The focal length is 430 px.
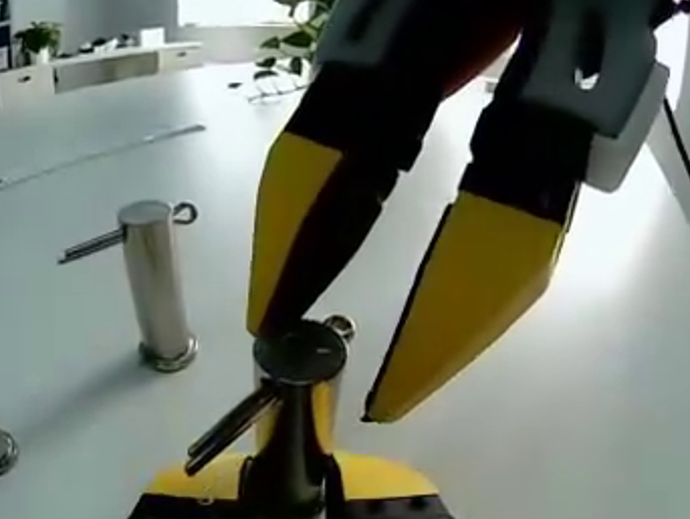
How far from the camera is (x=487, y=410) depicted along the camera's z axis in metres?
0.157

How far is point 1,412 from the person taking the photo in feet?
0.383

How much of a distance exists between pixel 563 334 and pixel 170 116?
0.540 meters

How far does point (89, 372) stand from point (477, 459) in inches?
6.04

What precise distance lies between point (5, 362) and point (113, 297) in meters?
0.066

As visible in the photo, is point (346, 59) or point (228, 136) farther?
point (228, 136)

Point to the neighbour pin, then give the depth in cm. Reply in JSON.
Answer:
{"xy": [154, 287], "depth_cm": 13.8}

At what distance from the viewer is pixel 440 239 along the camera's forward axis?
7.7 centimetres

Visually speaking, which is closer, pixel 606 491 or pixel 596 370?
pixel 606 491

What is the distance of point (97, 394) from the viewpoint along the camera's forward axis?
138mm

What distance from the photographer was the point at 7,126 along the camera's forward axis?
1.678 feet

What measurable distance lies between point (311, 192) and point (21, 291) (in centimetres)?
19.1

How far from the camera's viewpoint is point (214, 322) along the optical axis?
0.185 m

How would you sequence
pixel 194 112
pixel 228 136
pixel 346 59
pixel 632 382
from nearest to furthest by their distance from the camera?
pixel 346 59 → pixel 632 382 → pixel 228 136 → pixel 194 112

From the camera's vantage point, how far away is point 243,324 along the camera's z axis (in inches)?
7.36

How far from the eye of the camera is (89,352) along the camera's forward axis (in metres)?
0.155

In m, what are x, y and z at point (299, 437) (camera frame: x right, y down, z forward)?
(-0.009, 0.039, 0.089)

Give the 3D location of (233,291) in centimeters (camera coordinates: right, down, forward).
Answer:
(-5.5, 1.6, 20.6)
